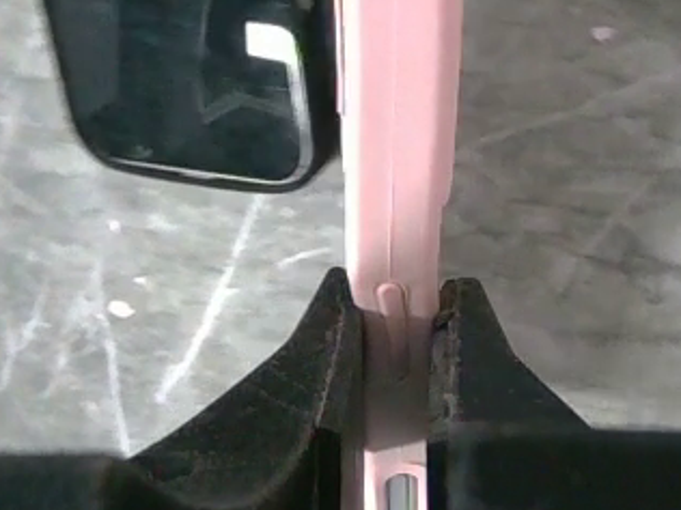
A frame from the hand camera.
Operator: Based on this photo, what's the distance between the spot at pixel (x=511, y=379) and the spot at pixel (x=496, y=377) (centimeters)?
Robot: 0.2 cm
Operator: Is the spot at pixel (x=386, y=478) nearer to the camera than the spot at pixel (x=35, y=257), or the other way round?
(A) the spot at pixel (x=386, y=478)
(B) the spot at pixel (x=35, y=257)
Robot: (A) the spot at pixel (x=386, y=478)
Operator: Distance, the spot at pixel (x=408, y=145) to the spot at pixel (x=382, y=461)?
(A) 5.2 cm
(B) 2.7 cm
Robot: (A) 5.2 cm
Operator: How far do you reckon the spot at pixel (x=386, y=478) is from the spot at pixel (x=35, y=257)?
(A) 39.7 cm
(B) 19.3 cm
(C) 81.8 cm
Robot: (B) 19.3 cm
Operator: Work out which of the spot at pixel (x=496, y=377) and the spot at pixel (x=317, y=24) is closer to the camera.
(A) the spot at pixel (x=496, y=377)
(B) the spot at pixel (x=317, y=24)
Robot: (A) the spot at pixel (x=496, y=377)
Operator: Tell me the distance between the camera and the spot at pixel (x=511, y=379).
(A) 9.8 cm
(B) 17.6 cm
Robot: (A) 9.8 cm
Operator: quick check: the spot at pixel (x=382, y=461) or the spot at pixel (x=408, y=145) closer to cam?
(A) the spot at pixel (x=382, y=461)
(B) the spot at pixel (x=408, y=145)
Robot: (B) the spot at pixel (x=408, y=145)
